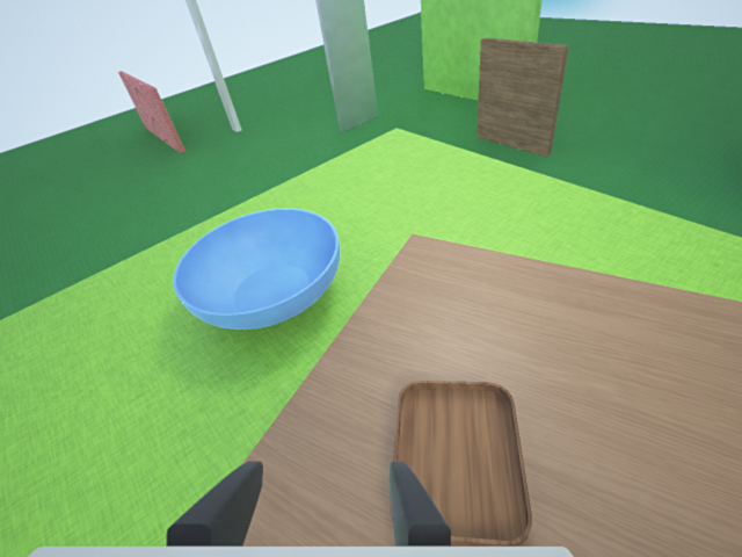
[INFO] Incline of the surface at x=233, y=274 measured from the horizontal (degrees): 30
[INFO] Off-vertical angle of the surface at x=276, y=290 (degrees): 90
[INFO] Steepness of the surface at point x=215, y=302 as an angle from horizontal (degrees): 33
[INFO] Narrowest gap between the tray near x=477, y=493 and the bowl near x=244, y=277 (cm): 10
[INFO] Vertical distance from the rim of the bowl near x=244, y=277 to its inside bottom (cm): 4
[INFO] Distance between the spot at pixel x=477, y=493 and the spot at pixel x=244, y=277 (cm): 27
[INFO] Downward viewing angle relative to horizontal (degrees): 41
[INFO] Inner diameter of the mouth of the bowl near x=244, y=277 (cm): 13
